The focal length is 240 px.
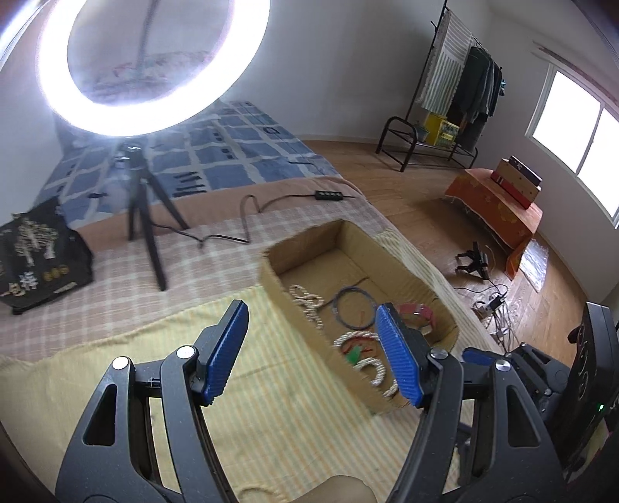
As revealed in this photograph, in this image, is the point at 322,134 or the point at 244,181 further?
the point at 322,134

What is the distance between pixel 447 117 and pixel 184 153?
7.734ft

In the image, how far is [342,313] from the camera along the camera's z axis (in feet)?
1.076

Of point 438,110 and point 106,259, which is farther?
point 438,110

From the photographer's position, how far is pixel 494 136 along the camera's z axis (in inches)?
81.18

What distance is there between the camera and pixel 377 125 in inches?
76.45

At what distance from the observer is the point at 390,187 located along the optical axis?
1458 millimetres

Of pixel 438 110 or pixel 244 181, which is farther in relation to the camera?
pixel 438 110

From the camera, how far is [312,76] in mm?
1362

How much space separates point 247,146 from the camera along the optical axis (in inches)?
28.60

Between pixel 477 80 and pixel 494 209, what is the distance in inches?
47.97

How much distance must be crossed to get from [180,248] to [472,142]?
2601mm

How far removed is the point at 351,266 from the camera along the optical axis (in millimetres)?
396

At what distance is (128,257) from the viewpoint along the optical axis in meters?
0.311

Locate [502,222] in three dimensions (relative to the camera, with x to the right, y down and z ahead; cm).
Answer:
(124.0, -13.8, 116.9)

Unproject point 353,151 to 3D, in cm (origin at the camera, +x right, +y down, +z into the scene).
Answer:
(34.5, -73.2, 177.7)

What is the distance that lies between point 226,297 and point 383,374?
233mm
